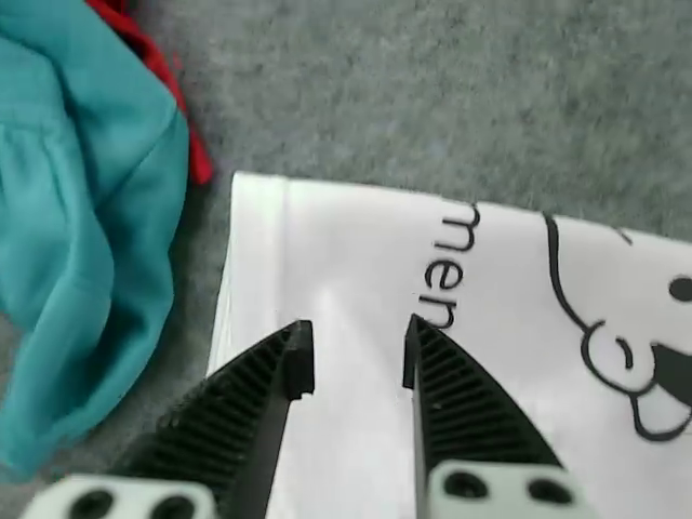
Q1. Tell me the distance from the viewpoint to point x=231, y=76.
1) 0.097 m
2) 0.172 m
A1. 2) 0.172 m

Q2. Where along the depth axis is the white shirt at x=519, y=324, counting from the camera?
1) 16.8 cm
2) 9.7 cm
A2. 1) 16.8 cm

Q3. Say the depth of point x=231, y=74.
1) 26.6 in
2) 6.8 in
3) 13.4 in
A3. 2) 6.8 in

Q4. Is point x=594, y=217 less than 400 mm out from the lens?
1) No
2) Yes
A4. 2) Yes

